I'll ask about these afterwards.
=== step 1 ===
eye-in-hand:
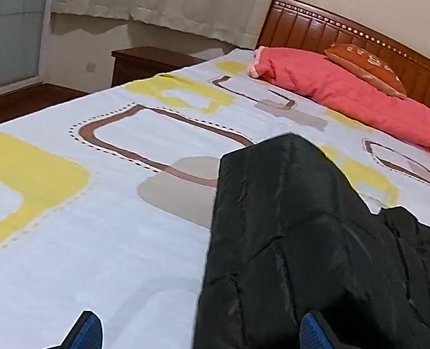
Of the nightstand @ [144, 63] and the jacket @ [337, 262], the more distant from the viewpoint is the nightstand.
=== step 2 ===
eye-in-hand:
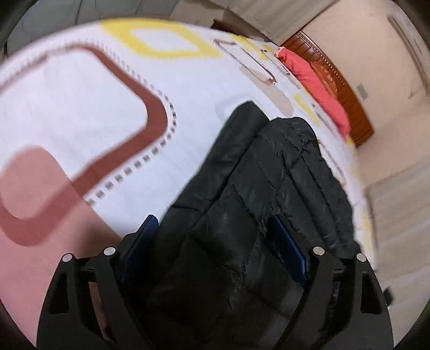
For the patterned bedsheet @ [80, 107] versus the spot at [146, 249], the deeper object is the patterned bedsheet @ [80, 107].
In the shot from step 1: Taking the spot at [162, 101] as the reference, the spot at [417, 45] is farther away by 794 mm.
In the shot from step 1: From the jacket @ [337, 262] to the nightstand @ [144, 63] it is 1533 mm.
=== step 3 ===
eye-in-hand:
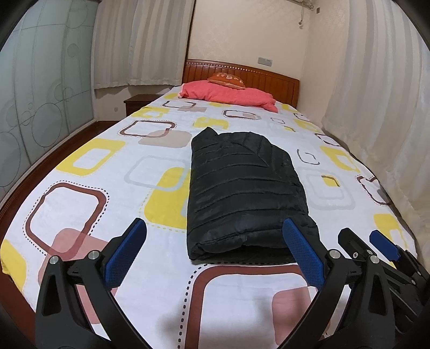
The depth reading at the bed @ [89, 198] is 323 mm.
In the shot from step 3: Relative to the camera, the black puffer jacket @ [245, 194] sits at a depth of 277 mm.
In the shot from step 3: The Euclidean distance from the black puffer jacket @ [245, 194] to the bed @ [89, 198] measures 367 mm.
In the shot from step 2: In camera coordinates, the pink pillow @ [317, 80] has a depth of 965 mm.
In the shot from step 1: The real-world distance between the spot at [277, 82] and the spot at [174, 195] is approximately 959 mm.
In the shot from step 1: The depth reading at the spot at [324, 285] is 139 mm.
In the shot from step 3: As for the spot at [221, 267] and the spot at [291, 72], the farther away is the spot at [291, 72].
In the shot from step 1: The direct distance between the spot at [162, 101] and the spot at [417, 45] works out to 1517 mm.
